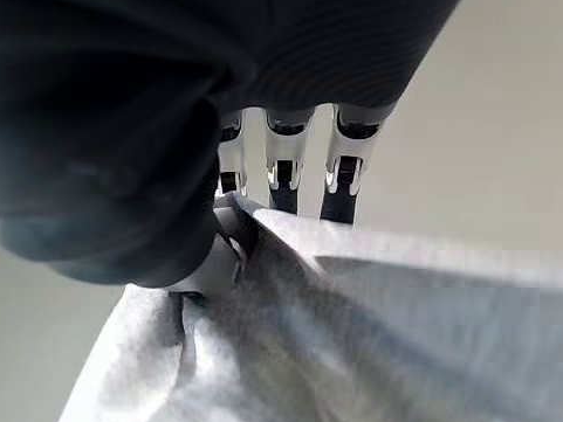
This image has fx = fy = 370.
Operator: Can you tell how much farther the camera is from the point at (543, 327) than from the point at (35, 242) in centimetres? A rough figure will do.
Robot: 8
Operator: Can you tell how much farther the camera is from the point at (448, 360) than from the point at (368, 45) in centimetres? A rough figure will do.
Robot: 6
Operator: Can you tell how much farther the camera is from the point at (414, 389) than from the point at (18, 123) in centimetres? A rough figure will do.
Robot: 7
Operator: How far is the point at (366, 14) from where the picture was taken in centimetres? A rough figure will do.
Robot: 7
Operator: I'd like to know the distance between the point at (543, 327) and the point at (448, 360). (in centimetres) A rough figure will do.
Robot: 4
